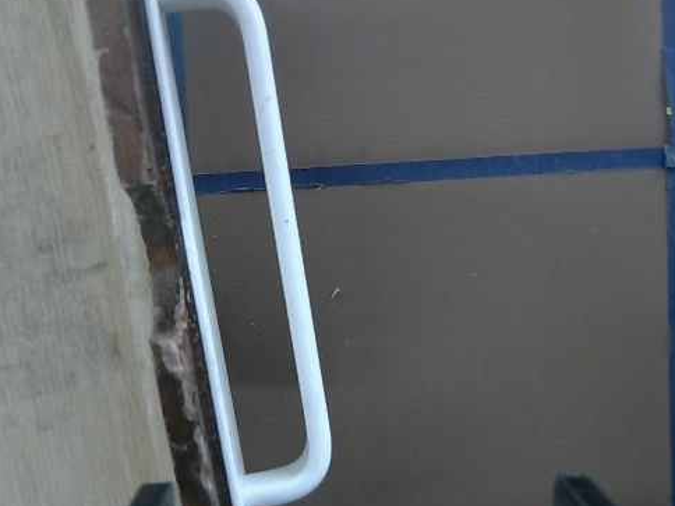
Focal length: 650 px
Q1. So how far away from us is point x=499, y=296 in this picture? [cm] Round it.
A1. Its depth is about 32 cm.

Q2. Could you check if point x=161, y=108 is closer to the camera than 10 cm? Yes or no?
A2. no

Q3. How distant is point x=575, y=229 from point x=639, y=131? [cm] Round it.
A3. Approximately 5 cm.

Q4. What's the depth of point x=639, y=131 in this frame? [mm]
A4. It's roughly 307 mm from the lens.

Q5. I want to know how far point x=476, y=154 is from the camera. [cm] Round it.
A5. Looks like 31 cm.

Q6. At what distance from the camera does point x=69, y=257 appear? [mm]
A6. Depth: 224 mm.

